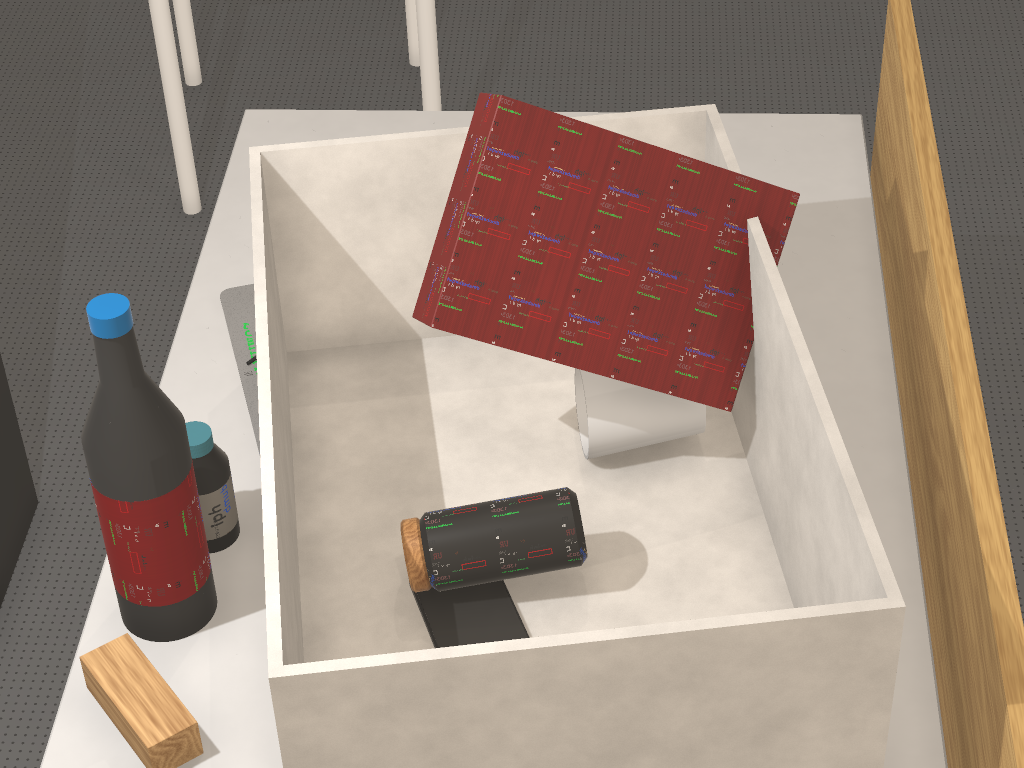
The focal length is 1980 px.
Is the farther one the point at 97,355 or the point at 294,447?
the point at 294,447

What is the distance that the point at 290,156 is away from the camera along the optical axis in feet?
5.49

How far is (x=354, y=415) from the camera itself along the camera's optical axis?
173.4 centimetres

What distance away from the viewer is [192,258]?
2956mm

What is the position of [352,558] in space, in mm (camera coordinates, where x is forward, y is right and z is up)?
(1598, -129, -141)

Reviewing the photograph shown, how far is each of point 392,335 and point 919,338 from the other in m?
0.47

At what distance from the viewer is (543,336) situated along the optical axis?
153.2 centimetres

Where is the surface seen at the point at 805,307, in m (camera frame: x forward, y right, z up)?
(1.838, 0.273, 0.071)

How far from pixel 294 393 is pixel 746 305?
16.78 inches

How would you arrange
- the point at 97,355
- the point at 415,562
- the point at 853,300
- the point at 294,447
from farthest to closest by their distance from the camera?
1. the point at 853,300
2. the point at 294,447
3. the point at 415,562
4. the point at 97,355

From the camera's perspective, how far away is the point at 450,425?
1.72 m

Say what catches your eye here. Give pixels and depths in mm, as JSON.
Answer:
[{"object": "bottle", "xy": [144, 488], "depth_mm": 1437}, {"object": "box", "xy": [600, 252], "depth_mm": 1535}]

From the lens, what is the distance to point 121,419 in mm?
1411

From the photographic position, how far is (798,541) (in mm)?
1499

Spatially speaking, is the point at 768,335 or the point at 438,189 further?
the point at 438,189

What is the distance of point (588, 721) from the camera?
1.28m

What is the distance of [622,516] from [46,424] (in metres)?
1.27

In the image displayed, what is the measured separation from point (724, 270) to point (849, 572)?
0.32 m
